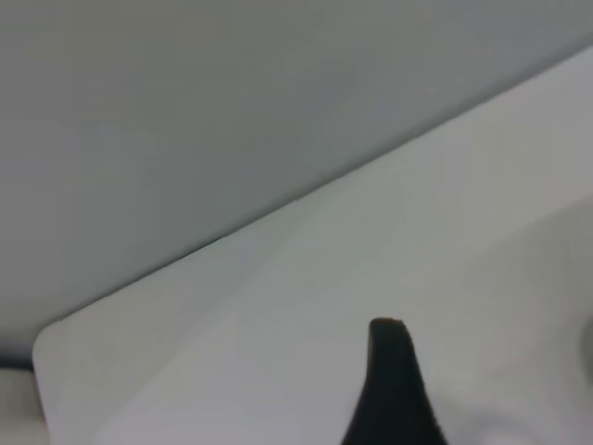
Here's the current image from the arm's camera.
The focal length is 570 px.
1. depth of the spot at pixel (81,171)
~40.3 cm.
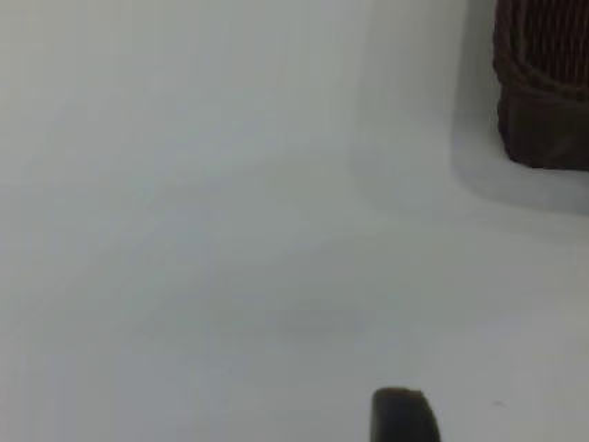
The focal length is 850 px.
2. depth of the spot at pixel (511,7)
~46.2 cm.
